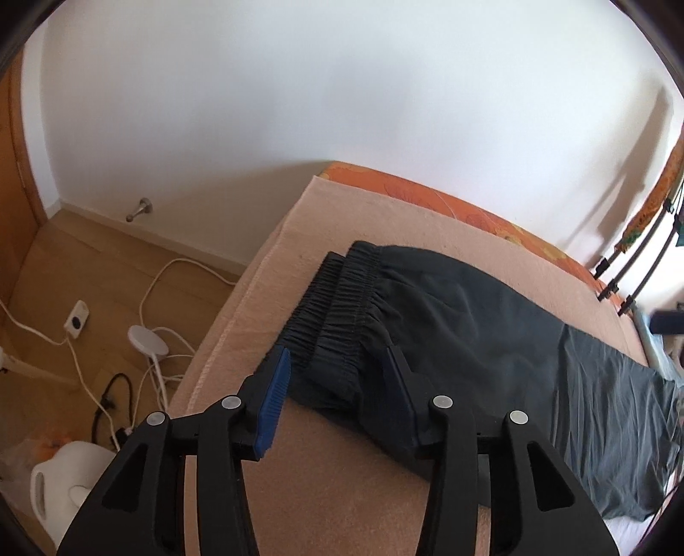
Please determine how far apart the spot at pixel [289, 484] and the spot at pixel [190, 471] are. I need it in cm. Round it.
5 centimeters

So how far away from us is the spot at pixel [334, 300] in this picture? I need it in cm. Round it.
16 centimeters

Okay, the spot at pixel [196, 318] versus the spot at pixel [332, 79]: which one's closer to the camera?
the spot at pixel [332, 79]

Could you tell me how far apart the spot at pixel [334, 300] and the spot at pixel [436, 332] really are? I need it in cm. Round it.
7 centimeters

